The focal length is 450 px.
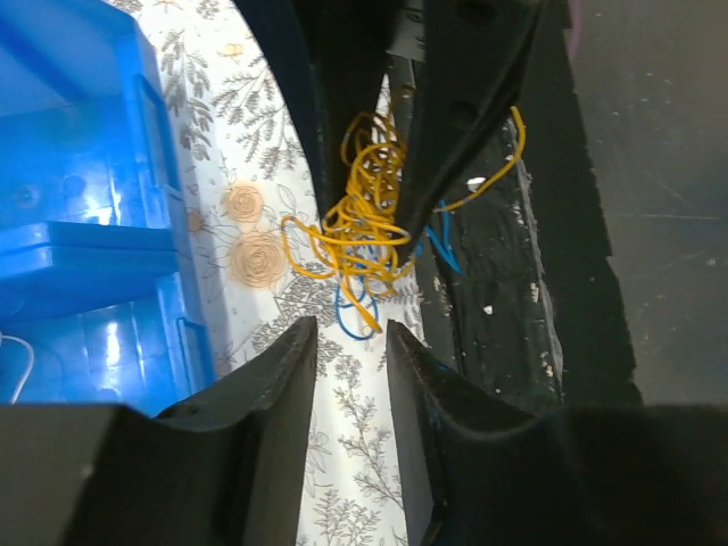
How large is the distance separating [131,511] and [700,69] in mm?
452

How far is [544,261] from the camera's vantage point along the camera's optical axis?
12.44 inches

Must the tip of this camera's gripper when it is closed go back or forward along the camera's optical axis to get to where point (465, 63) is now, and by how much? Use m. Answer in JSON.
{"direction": "back", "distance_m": 0.049}

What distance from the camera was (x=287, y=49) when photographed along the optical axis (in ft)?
0.392

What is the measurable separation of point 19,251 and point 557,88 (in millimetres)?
357

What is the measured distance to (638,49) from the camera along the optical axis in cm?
34.0

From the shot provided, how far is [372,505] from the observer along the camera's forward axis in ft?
0.958

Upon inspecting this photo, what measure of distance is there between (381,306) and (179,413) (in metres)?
0.242

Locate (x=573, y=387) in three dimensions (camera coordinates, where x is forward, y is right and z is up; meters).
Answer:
(0.304, 0.150, -0.076)

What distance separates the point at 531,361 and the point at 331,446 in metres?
0.150

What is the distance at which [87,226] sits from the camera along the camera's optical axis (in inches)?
8.46

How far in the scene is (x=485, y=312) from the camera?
315 millimetres

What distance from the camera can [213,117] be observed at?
12.77 inches

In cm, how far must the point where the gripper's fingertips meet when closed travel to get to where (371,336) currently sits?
15.9

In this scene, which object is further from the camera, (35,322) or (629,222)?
(629,222)

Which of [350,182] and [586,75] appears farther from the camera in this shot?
[586,75]

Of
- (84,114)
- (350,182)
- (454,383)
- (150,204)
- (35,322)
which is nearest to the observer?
(454,383)

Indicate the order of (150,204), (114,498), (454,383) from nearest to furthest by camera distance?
1. (114,498)
2. (454,383)
3. (150,204)

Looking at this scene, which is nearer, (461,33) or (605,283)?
(461,33)

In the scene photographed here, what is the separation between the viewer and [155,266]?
9.53 inches

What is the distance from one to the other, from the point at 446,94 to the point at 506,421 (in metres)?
0.080

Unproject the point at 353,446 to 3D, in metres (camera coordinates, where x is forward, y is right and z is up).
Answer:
(0.297, -0.001, -0.113)

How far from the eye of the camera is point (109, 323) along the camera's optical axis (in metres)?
0.301

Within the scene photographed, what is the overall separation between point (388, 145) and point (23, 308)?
236 mm

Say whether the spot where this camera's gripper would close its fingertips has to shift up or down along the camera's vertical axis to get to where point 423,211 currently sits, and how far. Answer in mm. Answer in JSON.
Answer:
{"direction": "up", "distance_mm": 41}

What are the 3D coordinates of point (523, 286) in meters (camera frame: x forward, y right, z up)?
(0.316, 0.120, -0.006)

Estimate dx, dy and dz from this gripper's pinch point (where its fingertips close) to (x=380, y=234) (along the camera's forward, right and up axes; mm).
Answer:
(14, 11, 33)
